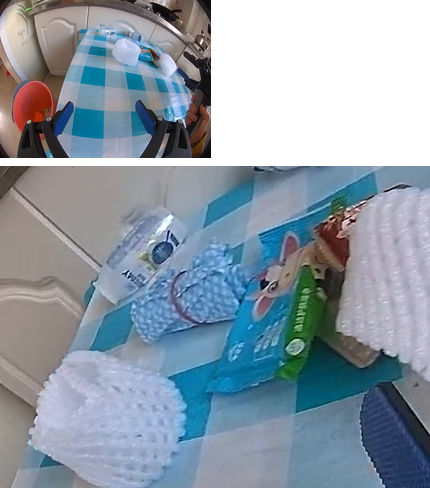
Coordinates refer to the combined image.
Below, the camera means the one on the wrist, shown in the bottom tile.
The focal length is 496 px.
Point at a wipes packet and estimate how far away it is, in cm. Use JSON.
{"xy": [262, 326], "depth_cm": 26.6}
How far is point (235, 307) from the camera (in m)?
0.30
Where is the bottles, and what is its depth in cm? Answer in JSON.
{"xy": [146, 246], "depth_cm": 43.7}
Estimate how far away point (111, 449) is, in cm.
24.0
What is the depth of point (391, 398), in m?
0.10
